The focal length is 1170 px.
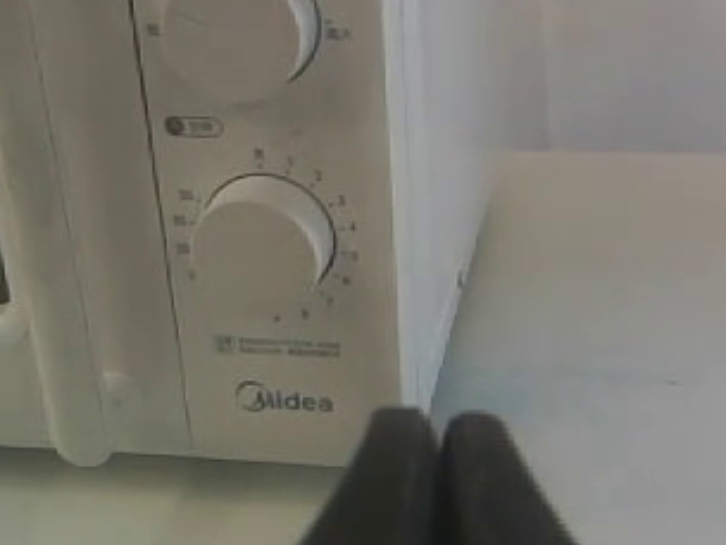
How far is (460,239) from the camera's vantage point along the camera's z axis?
580 millimetres

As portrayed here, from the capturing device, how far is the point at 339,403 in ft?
1.463

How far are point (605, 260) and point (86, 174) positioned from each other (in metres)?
0.341

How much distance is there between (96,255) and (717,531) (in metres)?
0.246

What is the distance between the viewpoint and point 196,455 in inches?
18.26

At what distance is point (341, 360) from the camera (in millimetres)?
434

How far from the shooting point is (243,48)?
14.09 inches

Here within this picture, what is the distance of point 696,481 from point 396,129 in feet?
0.627

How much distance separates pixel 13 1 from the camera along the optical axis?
0.356 m

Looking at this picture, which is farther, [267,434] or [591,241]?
[591,241]

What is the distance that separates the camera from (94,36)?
37.4cm

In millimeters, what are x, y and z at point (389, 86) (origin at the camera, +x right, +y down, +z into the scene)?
(8, -61, 379)

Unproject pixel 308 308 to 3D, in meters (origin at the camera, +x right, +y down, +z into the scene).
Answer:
(-0.019, 0.013, 0.421)

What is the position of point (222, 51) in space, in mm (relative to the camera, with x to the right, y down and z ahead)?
(-43, -68, 359)

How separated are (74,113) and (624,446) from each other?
0.258 metres

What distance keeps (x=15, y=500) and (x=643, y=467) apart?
0.249 meters

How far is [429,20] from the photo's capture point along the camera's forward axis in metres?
0.451

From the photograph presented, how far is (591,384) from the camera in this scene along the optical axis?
0.533 metres

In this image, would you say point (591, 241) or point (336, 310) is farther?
point (591, 241)

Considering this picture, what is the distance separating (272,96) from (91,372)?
12.6 cm

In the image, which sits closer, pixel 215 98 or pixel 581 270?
pixel 215 98

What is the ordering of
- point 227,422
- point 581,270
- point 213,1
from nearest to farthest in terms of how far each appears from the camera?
point 213,1 → point 227,422 → point 581,270

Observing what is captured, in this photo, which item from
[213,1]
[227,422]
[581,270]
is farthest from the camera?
[581,270]
